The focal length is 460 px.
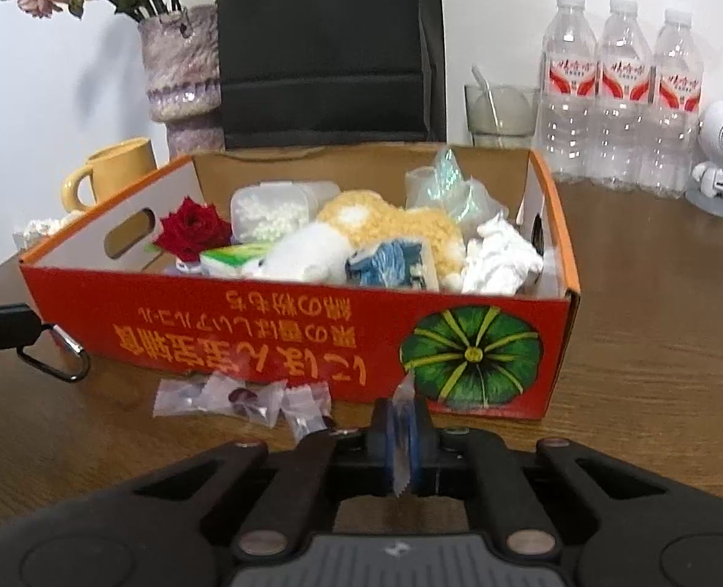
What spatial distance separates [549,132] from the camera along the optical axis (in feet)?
1.497

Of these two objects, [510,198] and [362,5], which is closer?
[510,198]

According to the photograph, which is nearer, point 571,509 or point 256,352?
point 571,509

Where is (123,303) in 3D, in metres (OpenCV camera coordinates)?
(-0.129, 0.005, 0.223)

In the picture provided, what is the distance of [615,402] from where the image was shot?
0.201 m

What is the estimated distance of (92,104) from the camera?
72.4 centimetres

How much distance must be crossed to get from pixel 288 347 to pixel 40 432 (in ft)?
0.551

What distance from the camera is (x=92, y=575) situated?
43 millimetres

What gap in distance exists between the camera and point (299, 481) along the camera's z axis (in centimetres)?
7.4

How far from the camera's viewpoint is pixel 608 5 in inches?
15.34

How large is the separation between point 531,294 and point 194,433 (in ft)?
0.634

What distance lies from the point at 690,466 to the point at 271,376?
20.9 cm

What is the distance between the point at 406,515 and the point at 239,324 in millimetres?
112

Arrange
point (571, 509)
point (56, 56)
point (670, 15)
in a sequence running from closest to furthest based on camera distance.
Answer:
1. point (571, 509)
2. point (670, 15)
3. point (56, 56)

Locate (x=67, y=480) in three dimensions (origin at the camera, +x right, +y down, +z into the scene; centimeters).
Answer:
(-15.2, 9.3, 18.3)

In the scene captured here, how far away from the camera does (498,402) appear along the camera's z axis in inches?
7.63

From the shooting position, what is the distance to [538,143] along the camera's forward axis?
46.4cm

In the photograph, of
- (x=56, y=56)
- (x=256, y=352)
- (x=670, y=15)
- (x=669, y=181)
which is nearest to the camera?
(x=256, y=352)

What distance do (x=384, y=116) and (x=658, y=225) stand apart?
0.985 feet

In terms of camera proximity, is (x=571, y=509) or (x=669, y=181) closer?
(x=571, y=509)

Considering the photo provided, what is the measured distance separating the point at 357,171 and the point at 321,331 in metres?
0.228

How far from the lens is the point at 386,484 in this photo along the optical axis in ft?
0.290

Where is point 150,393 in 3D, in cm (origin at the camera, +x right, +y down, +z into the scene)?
(-12.0, 5.6, 23.5)
